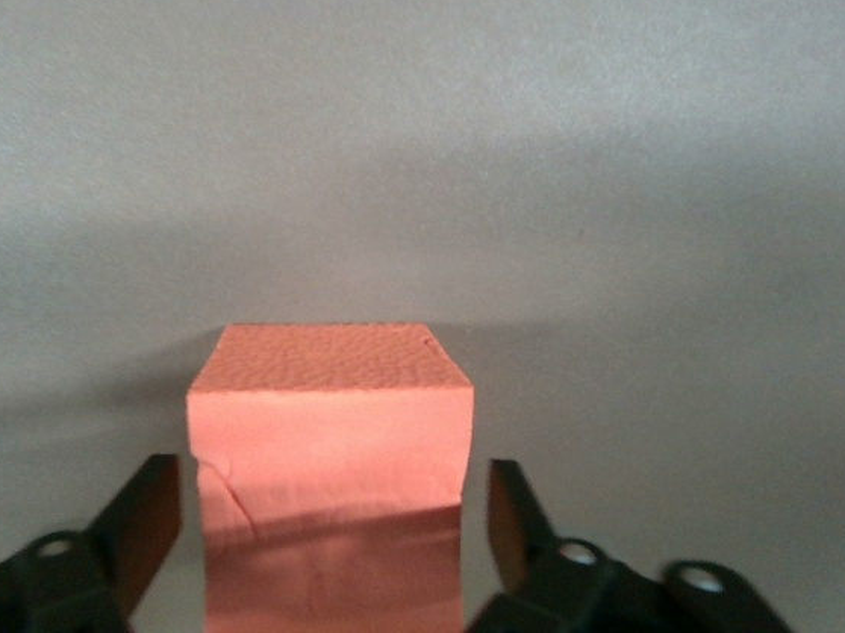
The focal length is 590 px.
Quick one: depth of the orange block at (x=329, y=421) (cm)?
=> Looks like 12.0 centimetres.
